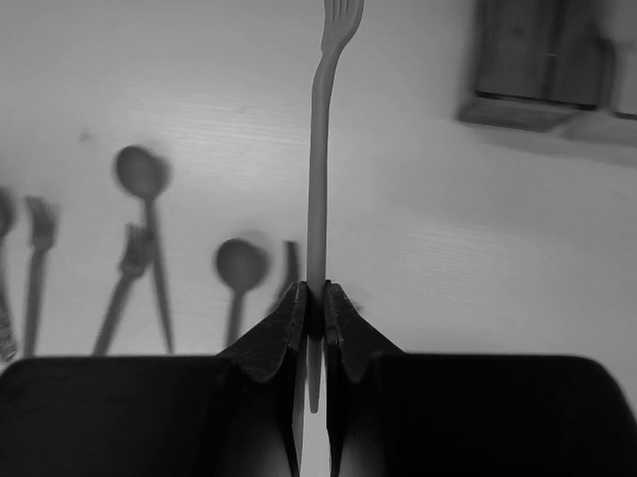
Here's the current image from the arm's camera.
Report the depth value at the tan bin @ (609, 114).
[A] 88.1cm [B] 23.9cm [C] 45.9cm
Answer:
B
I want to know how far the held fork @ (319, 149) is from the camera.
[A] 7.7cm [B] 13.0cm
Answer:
B
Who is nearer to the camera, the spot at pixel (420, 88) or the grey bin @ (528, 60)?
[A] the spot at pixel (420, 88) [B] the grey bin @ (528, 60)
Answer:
B
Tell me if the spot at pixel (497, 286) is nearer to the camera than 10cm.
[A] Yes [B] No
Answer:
B
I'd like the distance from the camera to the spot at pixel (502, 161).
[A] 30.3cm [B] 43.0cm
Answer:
A
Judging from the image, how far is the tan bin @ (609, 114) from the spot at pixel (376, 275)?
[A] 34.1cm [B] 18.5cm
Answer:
B
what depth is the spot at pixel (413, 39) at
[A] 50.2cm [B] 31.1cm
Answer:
B
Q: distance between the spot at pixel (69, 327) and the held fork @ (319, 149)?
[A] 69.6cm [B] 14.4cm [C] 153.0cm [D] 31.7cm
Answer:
D
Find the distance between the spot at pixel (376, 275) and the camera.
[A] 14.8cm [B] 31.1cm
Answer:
B
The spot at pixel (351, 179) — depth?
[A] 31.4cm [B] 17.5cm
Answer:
A
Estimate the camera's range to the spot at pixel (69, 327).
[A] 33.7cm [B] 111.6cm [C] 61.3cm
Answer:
A
